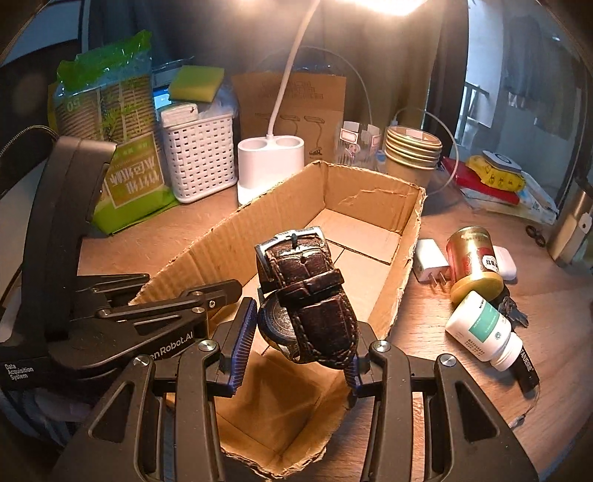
Q1. Distance of point (461, 334) relative to point (381, 62)? (Unit: mm) Format: JSON
A1. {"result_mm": 434}

Q2. What distance separates point (102, 194) from the camera? (Unit: mm) Format: JSON
A2. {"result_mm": 212}

Q3. Estimate the real-world distance between point (245, 115) and point (189, 158). (Unit: mm) Format: JSON
A3. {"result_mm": 114}

Q4. Looking at this photo, what's the depth of point (245, 115)? (Unit: mm) Format: JSON
A4. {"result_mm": 305}

Q5. Is it the case that point (461, 334) is closer to the camera than point (365, 162)? Format: JSON
A5. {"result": true}

Q6. How much distance lies between point (365, 162) and point (102, 194), point to point? (Unit: mm) Format: JSON
A6. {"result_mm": 340}

